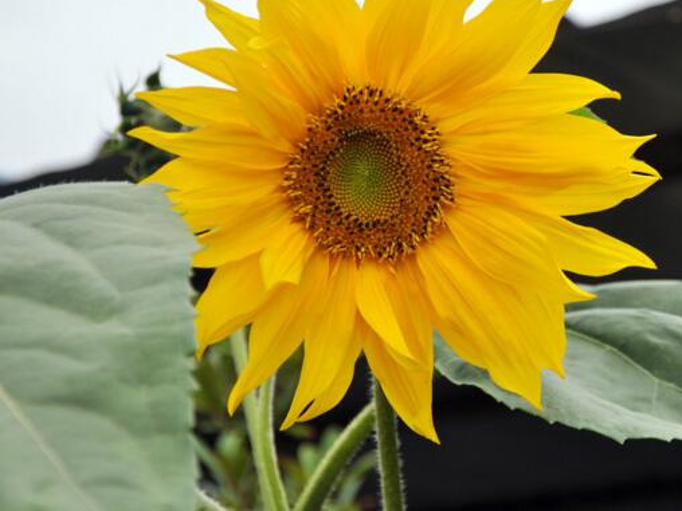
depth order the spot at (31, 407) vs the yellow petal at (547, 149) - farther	the yellow petal at (547, 149)
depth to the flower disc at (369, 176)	21.5 inches
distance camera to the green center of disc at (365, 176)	21.4 inches
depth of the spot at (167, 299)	13.1 inches
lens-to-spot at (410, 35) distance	19.1 inches
